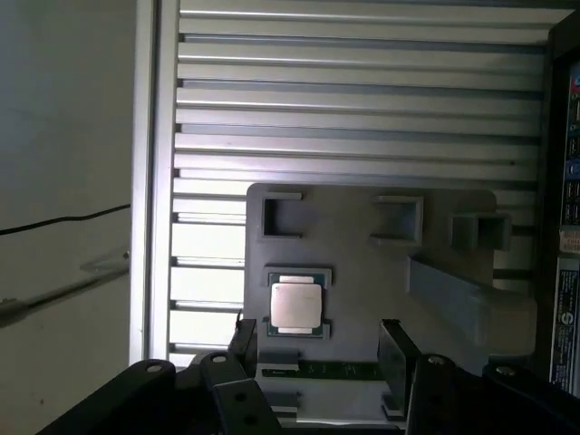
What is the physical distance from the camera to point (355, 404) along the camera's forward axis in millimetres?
318

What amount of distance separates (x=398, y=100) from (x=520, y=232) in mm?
160

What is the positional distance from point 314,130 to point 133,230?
18.4cm

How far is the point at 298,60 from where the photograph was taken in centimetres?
31.4

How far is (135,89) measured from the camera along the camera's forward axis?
31.6 cm

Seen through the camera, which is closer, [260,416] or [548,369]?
[260,416]

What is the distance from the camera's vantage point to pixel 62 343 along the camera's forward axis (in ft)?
3.84

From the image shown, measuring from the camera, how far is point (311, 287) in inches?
11.76

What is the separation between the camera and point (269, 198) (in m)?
0.28

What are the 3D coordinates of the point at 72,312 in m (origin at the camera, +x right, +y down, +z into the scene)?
(-0.716, 0.297, 1.166)

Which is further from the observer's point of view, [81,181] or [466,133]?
[81,181]

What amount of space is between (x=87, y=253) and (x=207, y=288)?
1.03m

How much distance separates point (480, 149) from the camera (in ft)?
1.03

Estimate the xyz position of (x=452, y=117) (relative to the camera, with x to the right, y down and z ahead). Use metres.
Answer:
(0.142, -0.092, 0.313)

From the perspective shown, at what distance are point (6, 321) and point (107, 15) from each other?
1.08m

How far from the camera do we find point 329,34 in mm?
312

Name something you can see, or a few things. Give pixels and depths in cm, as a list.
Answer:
- matte grey plastic tray (362,263): 31.2 cm
- cpu (296,304): 29.9 cm

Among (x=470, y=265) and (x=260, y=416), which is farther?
(x=470, y=265)
